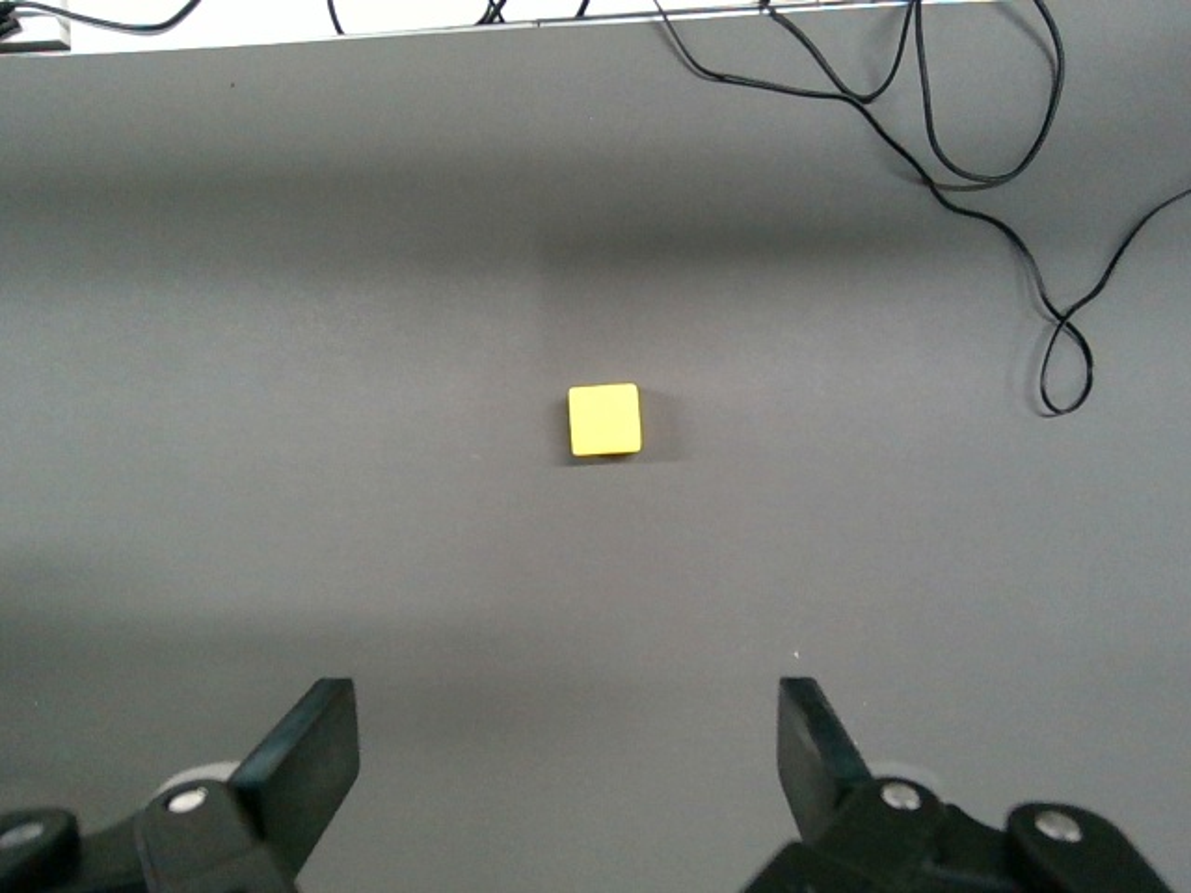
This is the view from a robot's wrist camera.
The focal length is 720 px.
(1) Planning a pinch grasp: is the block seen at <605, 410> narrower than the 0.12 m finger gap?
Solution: yes
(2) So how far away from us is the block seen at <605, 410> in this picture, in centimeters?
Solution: approx. 52.5 cm
